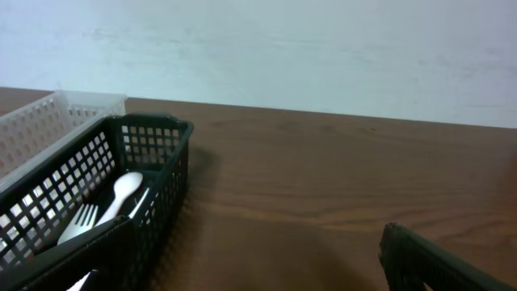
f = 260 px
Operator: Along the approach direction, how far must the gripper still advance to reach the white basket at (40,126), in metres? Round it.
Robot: 0.28
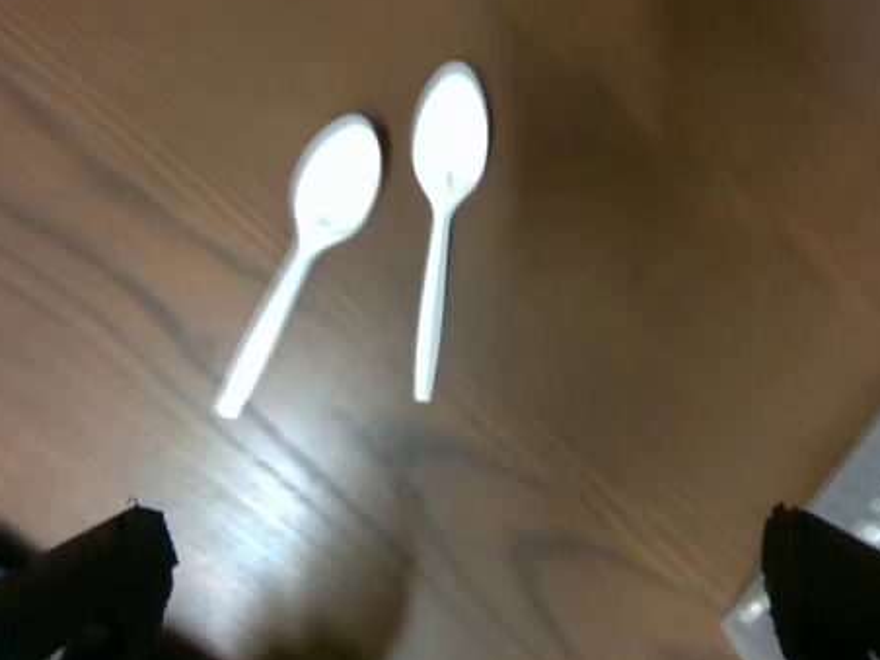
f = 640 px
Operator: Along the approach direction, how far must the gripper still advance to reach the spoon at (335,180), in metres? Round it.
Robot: 0.25
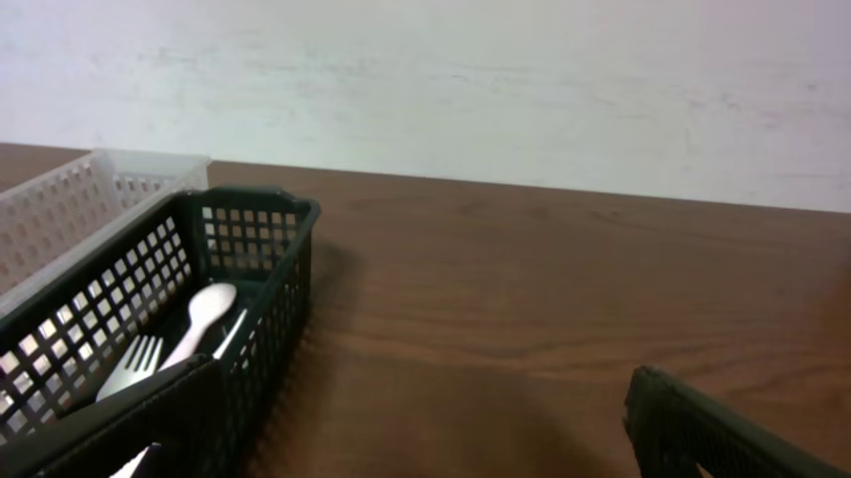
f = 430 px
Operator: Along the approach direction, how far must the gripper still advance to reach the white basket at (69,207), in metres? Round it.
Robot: 0.28
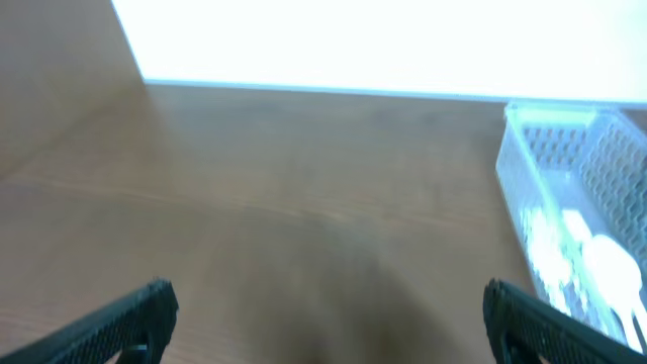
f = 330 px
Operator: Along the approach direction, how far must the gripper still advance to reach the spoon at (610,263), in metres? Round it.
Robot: 0.18
